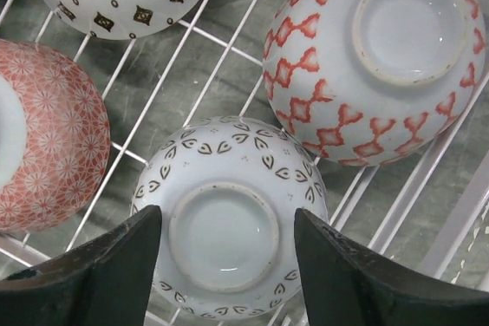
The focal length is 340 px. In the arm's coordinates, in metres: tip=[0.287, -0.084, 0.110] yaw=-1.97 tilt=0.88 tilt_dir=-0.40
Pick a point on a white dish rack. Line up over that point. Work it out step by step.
White dish rack: pixel (477, 195)
Where the gripper would land: (233, 216)
Gap right in the image: about 0.100 m
Gap up in the image: about 0.011 m
Image right, in the arm's axes = (cos(yaw), sin(yaw)) = (cos(-1.97), sin(-1.97)) = (-0.389, -0.921)
Image up, in the arm's axes = (-sin(yaw), cos(yaw)) = (0.921, -0.389)
Move = gap right * image right + gap up * image up = 0.100 * (-0.389, -0.921) + 0.011 * (0.921, -0.389) = (-0.029, -0.096) m
Goal = tip + move = (0.287, -0.084) + (-0.029, -0.096) = (0.258, -0.180) m
Distance to move = sqrt((-0.029)^2 + (-0.096)^2) = 0.100 m
Lined up before the move (within 0.02 m)? 0.100 >= 0.02, so no
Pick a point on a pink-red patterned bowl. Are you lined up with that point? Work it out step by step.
Pink-red patterned bowl: pixel (32, 130)
Where the gripper would land: (233, 216)
Gap right in the image: about -0.096 m
Gap up in the image: about 0.040 m
Image right, in the arm's axes = (cos(yaw), sin(yaw)) = (cos(-1.97), sin(-1.97)) = (-0.389, -0.921)
Image up, in the arm's axes = (-sin(yaw), cos(yaw)) = (0.921, -0.389)
Move = gap right * image right + gap up * image up = -0.096 * (-0.389, -0.921) + 0.040 * (0.921, -0.389) = (0.074, 0.073) m
Goal = tip + move = (0.287, -0.084) + (0.074, 0.073) = (0.361, -0.011) m
Distance to move = sqrt(0.074^2 + 0.073^2) = 0.104 m
Lined up (within 0.02 m)? 0.104 >= 0.02, so no
